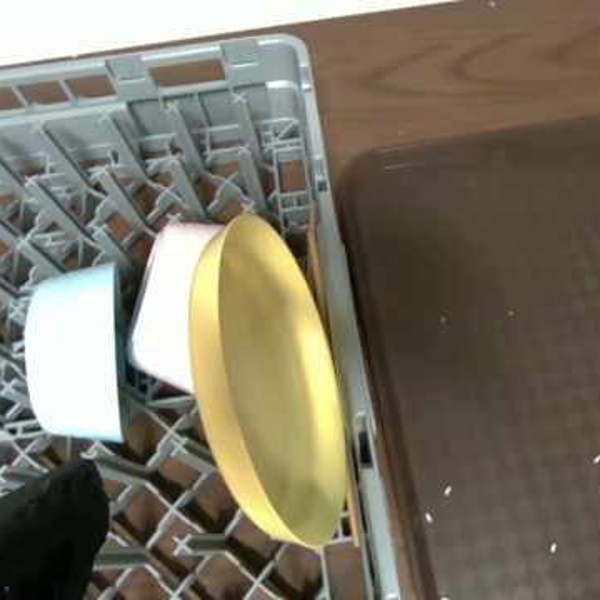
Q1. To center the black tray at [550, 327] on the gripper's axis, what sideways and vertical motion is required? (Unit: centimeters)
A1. right by 16.1 / down by 13.6

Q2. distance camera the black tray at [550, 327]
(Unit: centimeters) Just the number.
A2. 43.1

